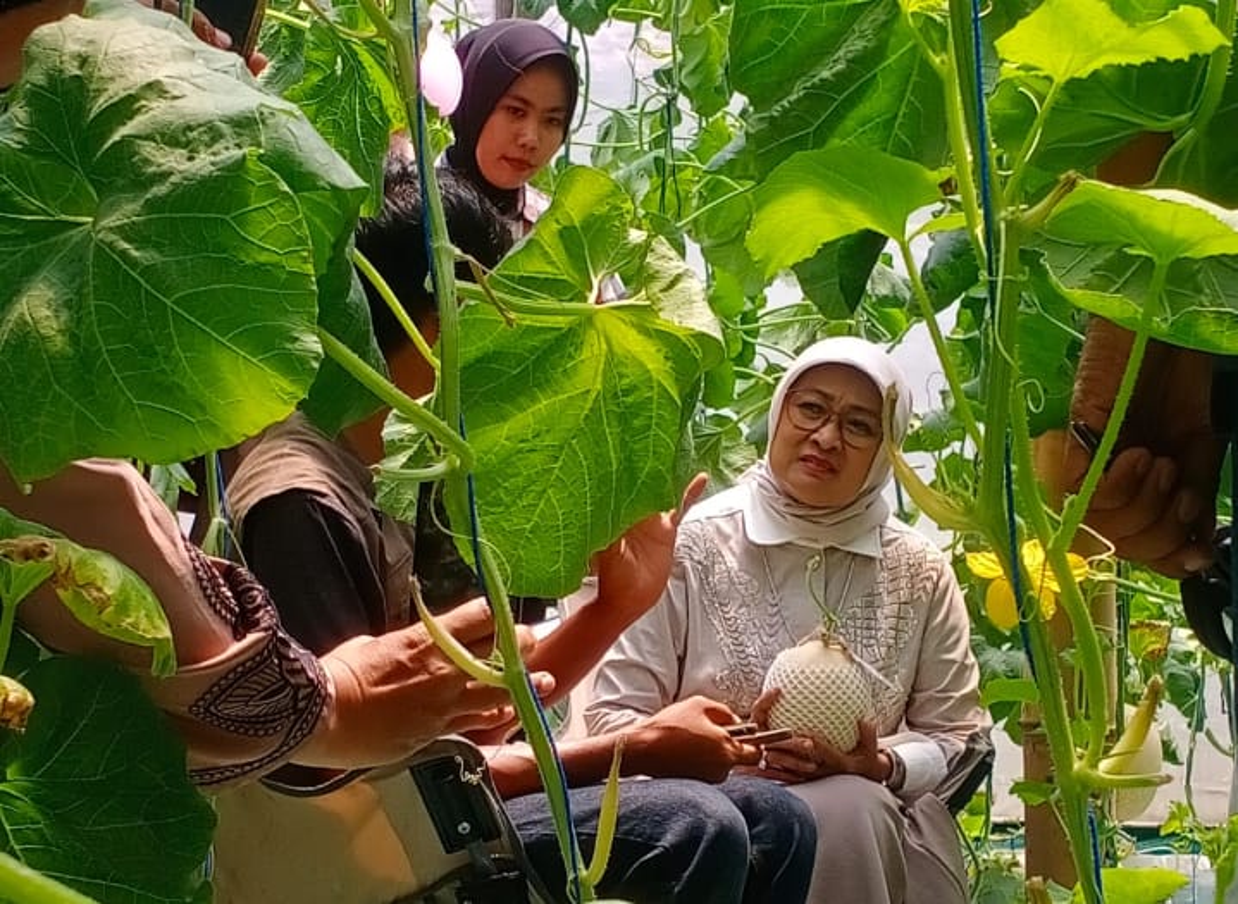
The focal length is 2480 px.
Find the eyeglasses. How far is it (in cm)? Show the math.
Pixel: (823, 414)
Opposite edges: (787, 402), (880, 436)
Size in the image = sqrt((880 - 787)^2 + (436 - 402)^2) = 99 px
Real size ≈ 13.7 cm
Distance from the camera = focal length * real size / size in the image = 2480 * 13.7 / 99 = 343.2 cm
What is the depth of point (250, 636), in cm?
177.7
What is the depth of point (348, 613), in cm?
246.6
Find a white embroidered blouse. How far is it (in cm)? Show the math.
Pixel: (782, 612)
Opposite edges: (644, 615), (968, 650)
Size in the image = sqrt((968 - 644)^2 + (650 - 615)^2) = 326 px
Real size ≈ 44.4 cm
Distance from the camera = focal length * real size / size in the image = 2480 * 44.4 / 326 = 337.8 cm
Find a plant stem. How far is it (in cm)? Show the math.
Pixel: (1002, 548)
Opposite edges: (997, 217), (1085, 899)
Size in the image = sqrt((1085 - 997)^2 + (899 - 217)^2) = 688 px
Real size ≈ 48.5 cm
Distance from the camera = focal length * real size / size in the image = 2480 * 48.5 / 688 = 174.8 cm
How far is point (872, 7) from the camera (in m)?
1.904
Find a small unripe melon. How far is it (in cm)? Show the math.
Pixel: (820, 693)
Opposite edges: (782, 651), (858, 741)
Size in the image = sqrt((858 - 782)^2 + (741 - 651)^2) = 118 px
Real size ≈ 14.3 cm
Distance from the camera = focal length * real size / size in the image = 2480 * 14.3 / 118 = 300.5 cm
